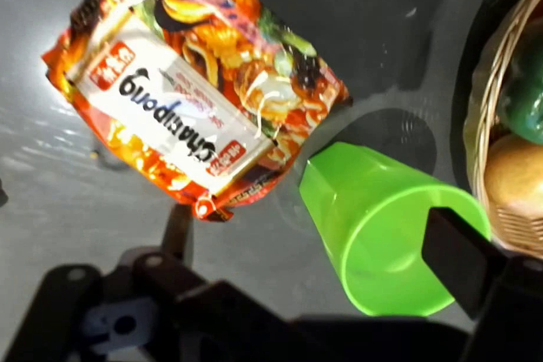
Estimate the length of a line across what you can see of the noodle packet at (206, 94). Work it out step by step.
True size ≈ 15.2 cm
Opposite edges: (99, 0), (289, 166)
Apparent size = √((289 − 99)² + (166 − 0)²) = 252 px
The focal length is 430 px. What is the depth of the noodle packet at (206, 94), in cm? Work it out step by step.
Distance = focal length × true size ÷ apparent size = 430 × 15.2 ÷ 252 = 25.9 cm
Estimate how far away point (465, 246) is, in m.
0.134
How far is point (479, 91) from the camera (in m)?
0.285
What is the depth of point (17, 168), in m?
0.299
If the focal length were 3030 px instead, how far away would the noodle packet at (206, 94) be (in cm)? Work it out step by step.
Distance = focal length × true size ÷ apparent size = 3030 × 15.2 ÷ 252 = 182.8 cm
